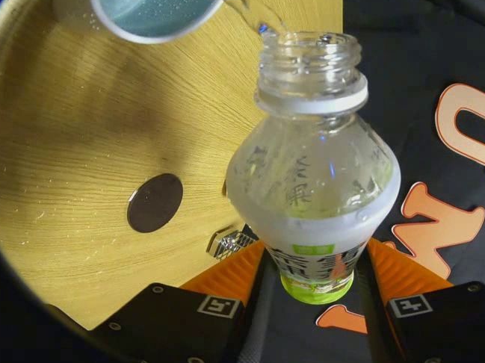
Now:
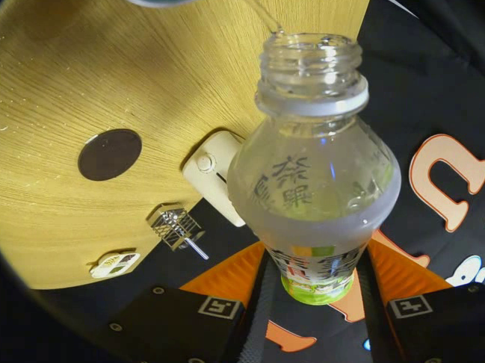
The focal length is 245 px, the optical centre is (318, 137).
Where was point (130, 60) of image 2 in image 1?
[142, 106]
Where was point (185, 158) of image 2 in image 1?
[224, 183]
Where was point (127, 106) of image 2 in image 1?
[156, 152]
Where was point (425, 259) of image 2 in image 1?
[480, 211]
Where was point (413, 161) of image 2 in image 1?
[437, 116]
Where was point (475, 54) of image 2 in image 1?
[456, 1]
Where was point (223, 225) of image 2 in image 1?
hidden
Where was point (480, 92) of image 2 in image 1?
[475, 36]
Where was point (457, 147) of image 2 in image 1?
[473, 92]
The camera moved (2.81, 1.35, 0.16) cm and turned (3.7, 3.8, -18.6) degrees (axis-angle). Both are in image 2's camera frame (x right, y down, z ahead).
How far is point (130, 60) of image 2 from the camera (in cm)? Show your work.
In image 1: (142, 106)
Lens distortion: too large to triangulate
Depth ≈ 19.4 cm
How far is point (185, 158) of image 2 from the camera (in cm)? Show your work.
In image 1: (224, 183)
Lens distortion: too large to triangulate
Depth ≈ 44.5 cm
